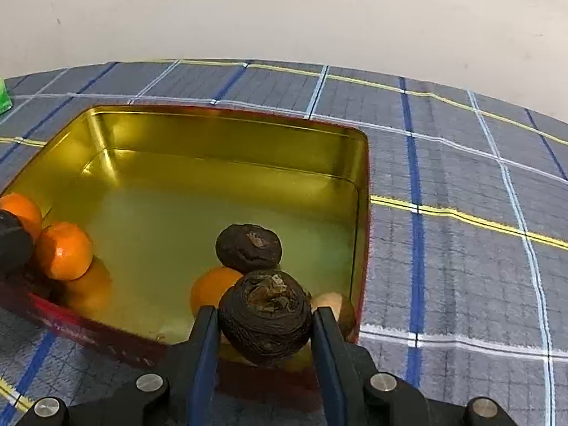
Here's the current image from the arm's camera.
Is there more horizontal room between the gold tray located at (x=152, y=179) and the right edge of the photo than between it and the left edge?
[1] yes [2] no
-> 1
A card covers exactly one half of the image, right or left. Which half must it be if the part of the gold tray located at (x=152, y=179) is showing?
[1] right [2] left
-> 1
